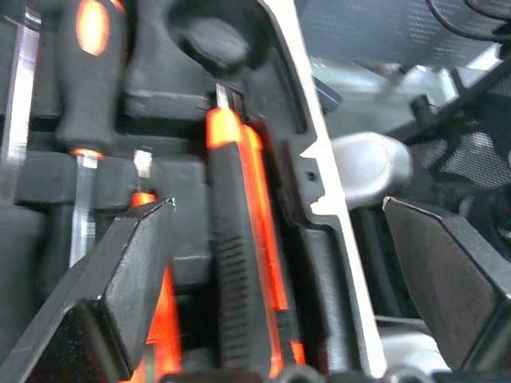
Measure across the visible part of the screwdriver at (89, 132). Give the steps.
Real size ≈ 2.0 cm
Edges: (57, 130), (113, 135)
Size in the image = sqrt((113 - 57)^2 + (135 - 130)^2) = 56 px
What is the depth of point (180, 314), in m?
0.114
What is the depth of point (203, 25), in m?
0.168
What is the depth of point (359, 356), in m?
0.117
